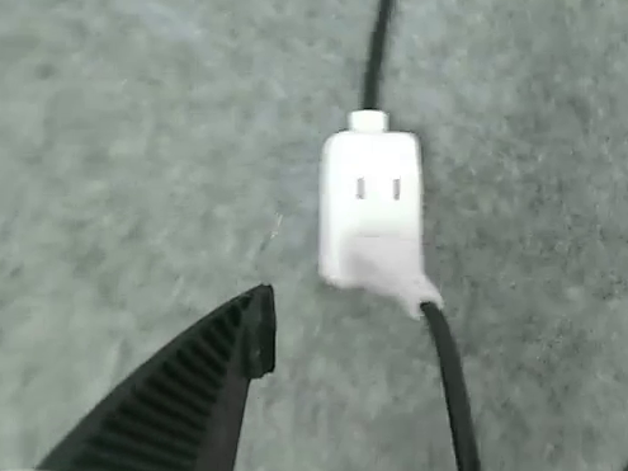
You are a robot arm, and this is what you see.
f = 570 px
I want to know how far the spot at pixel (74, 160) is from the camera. 181 mm
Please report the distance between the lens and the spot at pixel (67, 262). 185 mm
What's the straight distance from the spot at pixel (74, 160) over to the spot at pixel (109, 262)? 34 mm
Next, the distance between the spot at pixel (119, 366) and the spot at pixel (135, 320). 16 mm
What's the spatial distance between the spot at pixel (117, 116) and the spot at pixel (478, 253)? 129 mm
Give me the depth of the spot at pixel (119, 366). 191 mm
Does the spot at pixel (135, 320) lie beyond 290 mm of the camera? no
